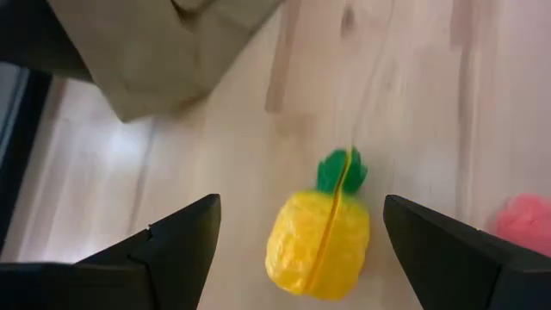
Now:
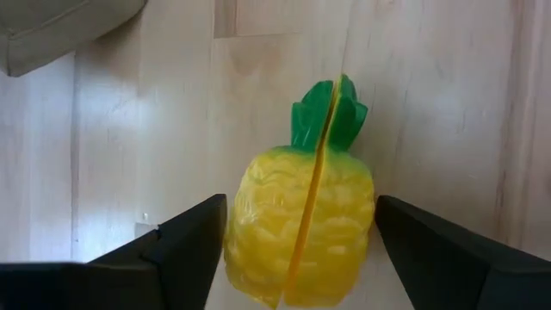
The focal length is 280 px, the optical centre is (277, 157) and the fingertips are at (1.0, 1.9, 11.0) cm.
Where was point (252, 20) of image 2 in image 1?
[293, 103]
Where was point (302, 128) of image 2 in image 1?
[325, 178]
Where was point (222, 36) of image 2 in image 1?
[271, 112]
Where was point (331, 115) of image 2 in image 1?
[345, 171]
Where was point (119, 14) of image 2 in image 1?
[199, 86]
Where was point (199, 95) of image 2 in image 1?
[248, 151]
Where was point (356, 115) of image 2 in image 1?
[361, 172]
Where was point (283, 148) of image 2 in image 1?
[314, 190]
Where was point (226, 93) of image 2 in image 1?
[270, 151]
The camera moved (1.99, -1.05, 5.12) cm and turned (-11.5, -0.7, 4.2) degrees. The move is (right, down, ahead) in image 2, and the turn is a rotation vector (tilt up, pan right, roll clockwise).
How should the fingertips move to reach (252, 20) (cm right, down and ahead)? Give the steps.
Match in image 1: (293, 103)
Lens distortion: small
With the camera's turn undone = (293, 103) rotated by (11.5, 0.7, -4.2) degrees = (291, 40)
Shift in x = 291 - 252 = 39 px
Pixels from centre = 291 - 277 = 14 px
Depth = (focal length * move right - pixels from centre * move ahead) / shift = (280 * 1.99 - 14 * 5.12) / 39 = (557.2 - 71.68) / 39 = 485.52 / 39 = 12.4 cm
Right of the camera = (x - centre x) * depth / focal length = (252 - 277) * 12.4 / 280 = -1.1 cm
Down from the camera = (y - centre y) * depth / focal length = (20 - 157) * 12.4 / 280 = -6.1 cm
From the fingertips = (right, down, depth) - fingertips = (-1.1, -6.1, 12.4) - (1.0, 1.9, 11.0) = (-2.1, -8.0, 1.4) cm
Between the fingers? no
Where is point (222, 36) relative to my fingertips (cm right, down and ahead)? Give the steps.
Match in image 1: (271, 112)
Lens distortion: small
With the camera's turn undone = (271, 112) rotated by (11.5, 0.7, -4.2) degrees = (269, 52)
Shift in x = 269 - 222 = 47 px
Pixels from centre = 269 - 277 = -8 px
Depth = (focal length * move right - pixels from centre * move ahead) / shift = (280 * 1.99 - (-8) * 5.12) / 47 = (557.2 - (-40.96)) / 47 = 598.16 / 47 = 12.7 cm
Right of the camera = (x - centre x) * depth / focal length = (222 - 277) * 12.7 / 280 = -2.5 cm
Down from the camera = (y - centre y) * depth / focal length = (36 - 157) * 12.7 / 280 = -5.5 cm
From the fingertips = (right, down, depth) - fingertips = (-2.5, -5.5, 12.7) - (1.0, 1.9, 11.0) = (-3.5, -7.4, 1.7) cm
Between the fingers? no
